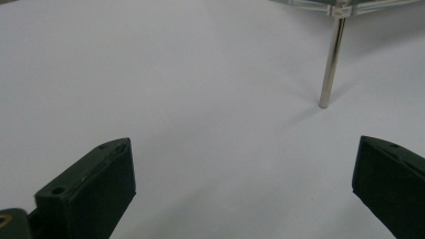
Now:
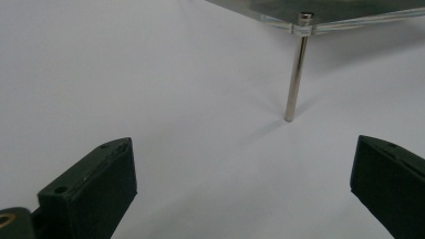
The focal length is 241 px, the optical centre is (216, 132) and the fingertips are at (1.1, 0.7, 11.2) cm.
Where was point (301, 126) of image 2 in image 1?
[335, 114]
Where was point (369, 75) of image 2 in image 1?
[408, 58]
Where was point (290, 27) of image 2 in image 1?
[329, 9]
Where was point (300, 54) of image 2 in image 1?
[337, 38]
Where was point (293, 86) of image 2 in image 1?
[329, 72]
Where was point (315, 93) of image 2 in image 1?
[351, 78]
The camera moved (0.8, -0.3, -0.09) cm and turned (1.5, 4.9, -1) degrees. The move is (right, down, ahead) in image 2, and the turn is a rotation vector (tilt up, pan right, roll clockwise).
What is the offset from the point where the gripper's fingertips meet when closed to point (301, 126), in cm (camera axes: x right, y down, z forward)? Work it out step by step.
Same point in image 1: (335, 114)
Lens distortion: small, but the shift is too small to rely on once the turn is undone
Depth ≈ 16.6 cm
Right of the camera = (x - centre x) × depth / focal length = (301 - 216) × 16.6 / 241 = 5.9 cm
Down from the camera = (y - centre y) × depth / focal length = (126 - 132) × 16.6 / 241 = -0.4 cm
Offset = (right, down, depth) - fingertips = (5.9, -0.4, 16.6) - (1.1, 0.7, 11.2) = (4.8, -1.1, 5.4) cm
Between the fingers? no
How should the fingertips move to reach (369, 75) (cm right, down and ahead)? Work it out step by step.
Same point in image 1: (408, 58)
Lens distortion: small
With the camera's turn undone = (408, 58) rotated by (-1.5, -4.9, 1) degrees = (376, 72)
Parallax in x = 376 - 369 = 7 px, too small to triangulate
Depth ≈ 20.8 cm
Right of the camera = (x - centre x) × depth / focal length = (369 - 216) × 20.8 / 241 = 13.2 cm
Down from the camera = (y - centre y) × depth / focal length = (75 - 132) × 20.8 / 241 = -4.9 cm
Offset = (right, down, depth) - fingertips = (13.2, -4.9, 20.8) - (1.1, 0.7, 11.2) = (12.1, -5.6, 9.6) cm
Between the fingers? no
